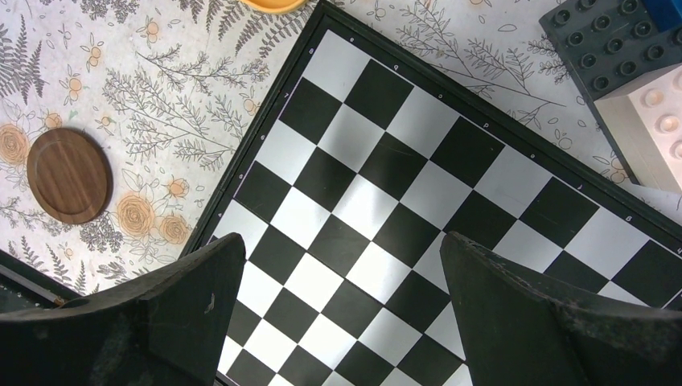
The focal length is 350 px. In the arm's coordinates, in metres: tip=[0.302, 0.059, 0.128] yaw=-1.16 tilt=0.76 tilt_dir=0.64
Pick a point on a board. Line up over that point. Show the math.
Board: pixel (403, 185)
Where the gripper would land: (374, 202)
Gap right in the image ~ 0.021 m
Gap up in the image ~ 0.013 m
Image right, in the arm's axes = (cos(yaw), sin(yaw)) = (cos(-1.16), sin(-1.16)) = (0.399, -0.917)
Image up, in the arm's axes = (-sin(yaw), cos(yaw)) = (0.917, 0.399)
Move = gap right * image right + gap up * image up = 0.021 * (0.399, -0.917) + 0.013 * (0.917, 0.399) = (0.020, -0.014) m
New position = tip + move = (0.302, 0.059) + (0.020, -0.014) = (0.322, 0.045) m
Distance to move = sqrt(0.020**2 + (-0.014)**2) = 0.024 m
Lined up before the move (within 0.02 m)? 0.024 >= 0.02, so no
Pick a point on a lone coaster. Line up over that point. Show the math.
Lone coaster: pixel (68, 174)
Where the gripper would land: (374, 202)
Gap right in the image ~ -0.287 m
Gap up in the image ~ 0.016 m
Image right, in the arm's axes = (cos(yaw), sin(yaw)) = (cos(-1.16), sin(-1.16)) = (0.399, -0.917)
Image up, in the arm's axes = (-sin(yaw), cos(yaw)) = (0.917, 0.399)
Move = gap right * image right + gap up * image up = -0.287 * (0.399, -0.917) + 0.016 * (0.917, 0.399) = (-0.100, 0.270) m
New position = tip + move = (0.302, 0.059) + (-0.100, 0.270) = (0.202, 0.329) m
Distance to move = sqrt((-0.100)**2 + 0.270**2) = 0.288 m
Lined up before the move (within 0.02 m)? 0.288 >= 0.02, so no
